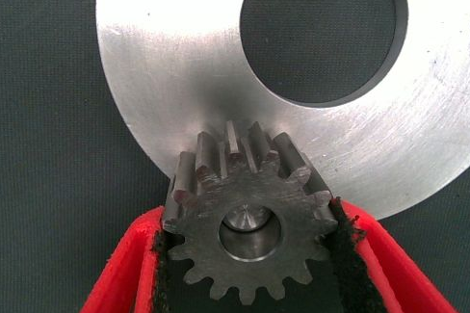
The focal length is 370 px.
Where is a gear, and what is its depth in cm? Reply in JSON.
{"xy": [248, 200], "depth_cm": 8.3}
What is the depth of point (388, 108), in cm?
11.7
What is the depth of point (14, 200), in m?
0.130
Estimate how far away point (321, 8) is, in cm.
11.5
